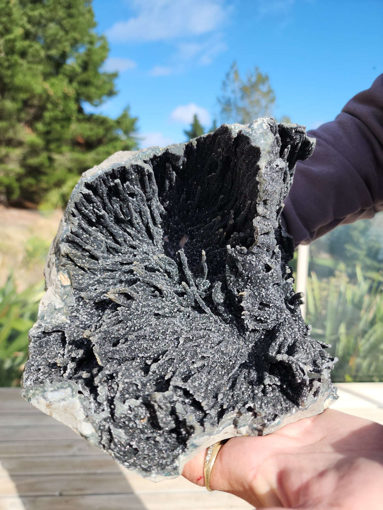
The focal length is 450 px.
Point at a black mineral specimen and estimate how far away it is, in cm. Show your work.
Position in the image: (178, 302)
Endpoints: (130, 468), (232, 126)
Apparent size = sqrt((232 - 130)^2 + (468 - 126)^2) = 357 px
Actual size: about 16.7 cm
Depth = focal length * actual size / apparent size = 450 * 16.7 / 357 = 21.1 cm
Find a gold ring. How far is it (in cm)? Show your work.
Position in the image: (211, 461)
Endpoints: (205, 486), (218, 441)
Apparent size = sqrt((218 - 205)^2 + (486 - 441)^2) = 47 px
Actual size: about 2.2 cm
Depth = focal length * actual size / apparent size = 450 * 2.2 / 47 = 21.1 cm
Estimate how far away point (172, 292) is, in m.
0.22
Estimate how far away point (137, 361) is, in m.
0.21
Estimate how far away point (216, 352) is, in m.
0.21
